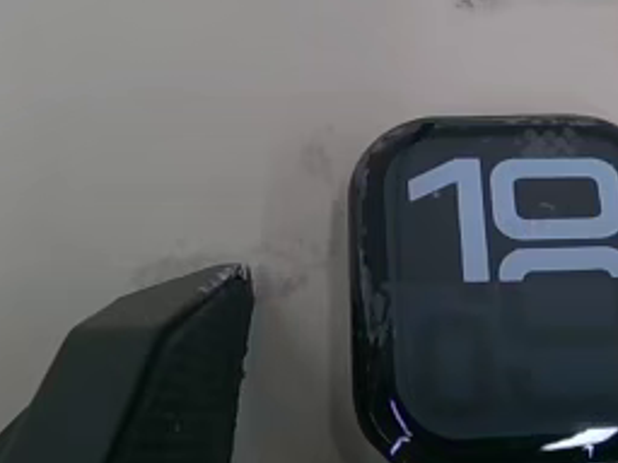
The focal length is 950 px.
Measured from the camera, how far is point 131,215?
0.362 ft

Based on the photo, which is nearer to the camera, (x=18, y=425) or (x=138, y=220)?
(x=18, y=425)

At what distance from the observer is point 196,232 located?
0.358ft

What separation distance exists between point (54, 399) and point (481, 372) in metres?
0.041

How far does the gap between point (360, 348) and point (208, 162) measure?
3.1cm

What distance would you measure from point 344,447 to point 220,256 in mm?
25

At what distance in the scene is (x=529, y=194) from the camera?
9.9cm

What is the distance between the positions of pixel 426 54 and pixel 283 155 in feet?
0.075

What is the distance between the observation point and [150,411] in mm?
72

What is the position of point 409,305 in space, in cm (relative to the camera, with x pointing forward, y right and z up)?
(9.5, 1.0, -0.7)

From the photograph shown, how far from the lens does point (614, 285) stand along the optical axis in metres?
0.094

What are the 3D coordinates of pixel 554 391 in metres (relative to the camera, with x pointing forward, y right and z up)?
(0.091, 0.024, -0.016)

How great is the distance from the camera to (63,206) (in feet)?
0.365

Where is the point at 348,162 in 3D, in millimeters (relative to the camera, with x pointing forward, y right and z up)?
(112, 5, 8)

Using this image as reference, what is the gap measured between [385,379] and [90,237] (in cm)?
3.9

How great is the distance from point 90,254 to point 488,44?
0.055 meters

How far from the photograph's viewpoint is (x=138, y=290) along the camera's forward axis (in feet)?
0.350

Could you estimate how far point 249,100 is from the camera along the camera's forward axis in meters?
0.116

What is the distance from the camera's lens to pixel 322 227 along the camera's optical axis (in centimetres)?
10.9
